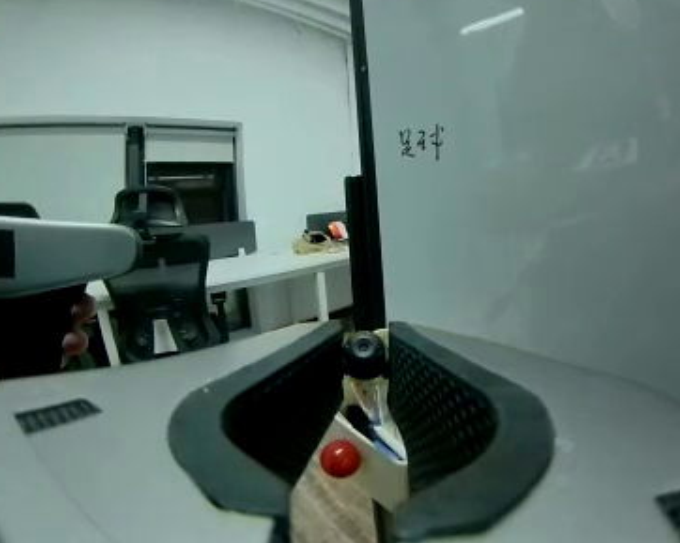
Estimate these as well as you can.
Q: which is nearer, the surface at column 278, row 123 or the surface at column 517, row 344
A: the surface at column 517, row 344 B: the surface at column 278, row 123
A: A
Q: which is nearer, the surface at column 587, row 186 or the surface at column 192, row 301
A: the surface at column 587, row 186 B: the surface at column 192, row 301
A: A
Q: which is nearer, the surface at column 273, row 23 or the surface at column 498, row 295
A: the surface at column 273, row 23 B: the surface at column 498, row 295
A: B
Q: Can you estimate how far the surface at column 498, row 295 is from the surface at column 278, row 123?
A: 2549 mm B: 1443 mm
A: A
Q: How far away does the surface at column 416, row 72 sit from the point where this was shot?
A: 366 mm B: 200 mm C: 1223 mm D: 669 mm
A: B
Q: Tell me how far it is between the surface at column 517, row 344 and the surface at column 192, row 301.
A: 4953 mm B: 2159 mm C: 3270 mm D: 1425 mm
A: D
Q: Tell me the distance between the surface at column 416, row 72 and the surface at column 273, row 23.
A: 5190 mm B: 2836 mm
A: B
